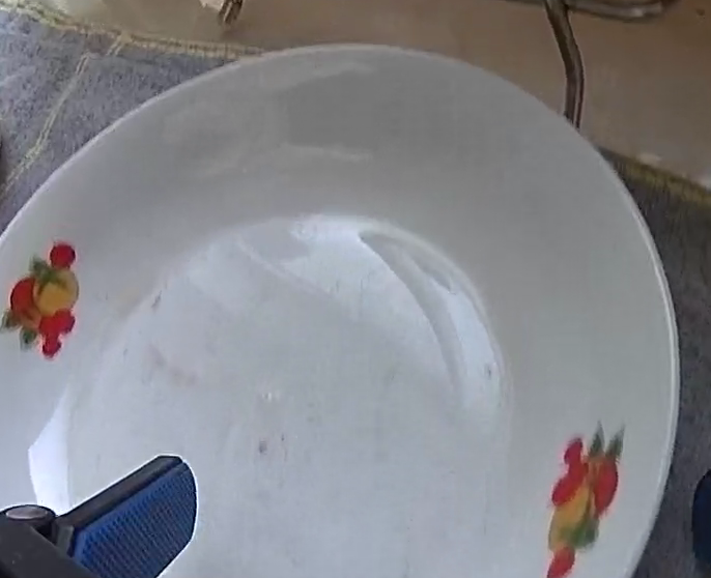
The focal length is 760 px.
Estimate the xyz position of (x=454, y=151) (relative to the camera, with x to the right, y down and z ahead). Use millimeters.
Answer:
(23, -32, 177)

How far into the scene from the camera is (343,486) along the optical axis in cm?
16.5

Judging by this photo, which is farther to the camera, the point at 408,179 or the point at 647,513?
the point at 408,179

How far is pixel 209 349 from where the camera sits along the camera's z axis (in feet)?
0.63

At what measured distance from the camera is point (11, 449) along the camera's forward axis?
0.18 m

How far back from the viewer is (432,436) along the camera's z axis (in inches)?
6.42

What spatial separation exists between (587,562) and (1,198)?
235 millimetres

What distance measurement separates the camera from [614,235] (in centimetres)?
14.4

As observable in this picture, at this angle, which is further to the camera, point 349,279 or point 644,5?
point 349,279

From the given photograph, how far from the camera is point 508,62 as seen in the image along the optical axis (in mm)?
214

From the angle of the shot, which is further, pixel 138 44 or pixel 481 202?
pixel 138 44

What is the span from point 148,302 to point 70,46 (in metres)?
0.14

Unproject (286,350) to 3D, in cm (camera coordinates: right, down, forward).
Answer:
(-1.7, 1.5, 18.6)

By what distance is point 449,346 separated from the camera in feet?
0.56

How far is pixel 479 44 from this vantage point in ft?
0.72

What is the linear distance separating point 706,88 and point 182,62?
17.4 cm

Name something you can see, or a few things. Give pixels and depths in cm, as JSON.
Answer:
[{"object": "plate", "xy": [308, 369], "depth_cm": 18.1}]

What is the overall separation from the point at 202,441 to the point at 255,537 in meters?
0.03
